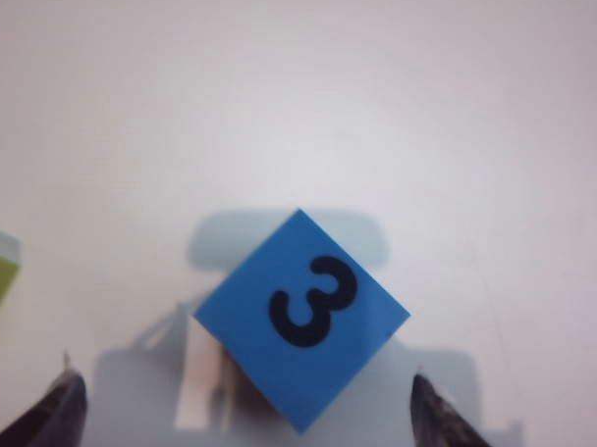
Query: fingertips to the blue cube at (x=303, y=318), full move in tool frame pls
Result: 1.3 cm to the right; 2.2 cm down; 4.1 cm forward
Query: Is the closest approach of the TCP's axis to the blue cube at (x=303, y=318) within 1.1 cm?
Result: no
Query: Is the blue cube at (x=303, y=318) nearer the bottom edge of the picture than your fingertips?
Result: no
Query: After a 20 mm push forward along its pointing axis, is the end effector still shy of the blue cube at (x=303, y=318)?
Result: yes
